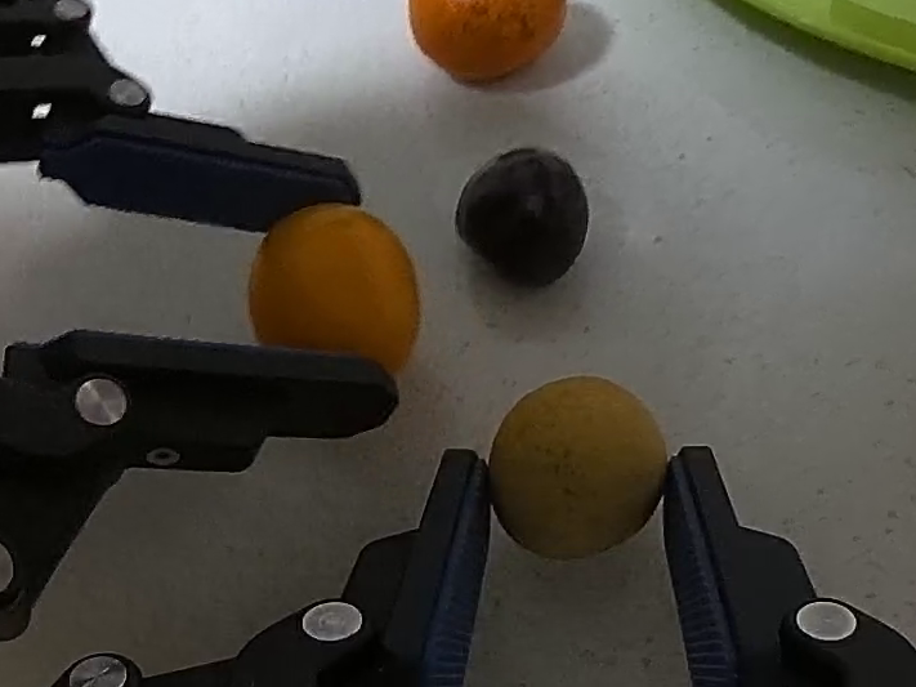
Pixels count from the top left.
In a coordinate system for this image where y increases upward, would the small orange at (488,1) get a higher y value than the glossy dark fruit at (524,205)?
yes

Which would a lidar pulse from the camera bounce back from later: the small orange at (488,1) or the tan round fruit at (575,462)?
the small orange

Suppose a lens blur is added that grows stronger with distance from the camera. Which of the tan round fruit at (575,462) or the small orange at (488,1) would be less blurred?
the tan round fruit

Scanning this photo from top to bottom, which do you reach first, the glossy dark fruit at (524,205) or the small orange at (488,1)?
the small orange

